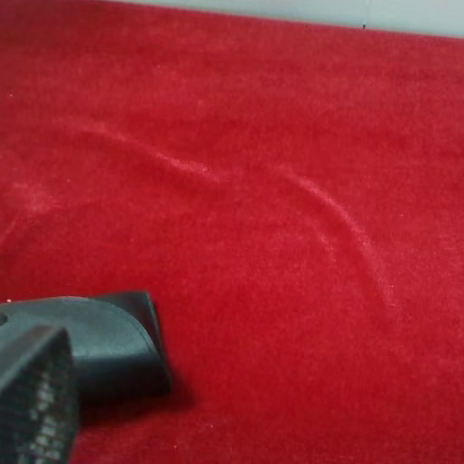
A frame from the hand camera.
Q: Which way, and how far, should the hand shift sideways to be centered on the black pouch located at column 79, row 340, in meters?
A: 0.123m to the left.
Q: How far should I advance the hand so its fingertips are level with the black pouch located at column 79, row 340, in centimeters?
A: ~21.1cm.
